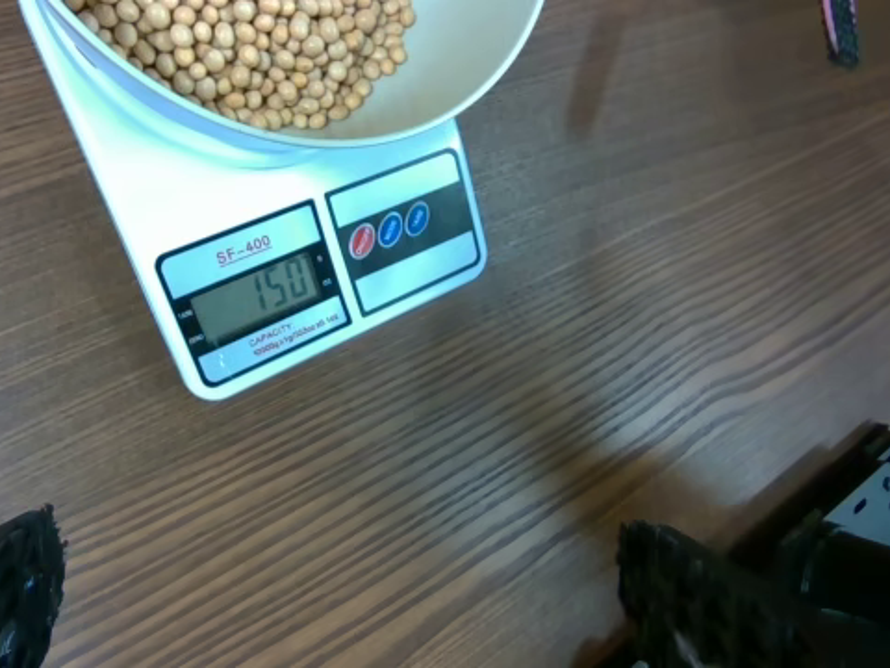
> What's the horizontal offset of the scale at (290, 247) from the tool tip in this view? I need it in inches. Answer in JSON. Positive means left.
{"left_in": 1.0}
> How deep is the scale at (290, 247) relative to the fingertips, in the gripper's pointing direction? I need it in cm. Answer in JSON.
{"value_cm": 16.3}
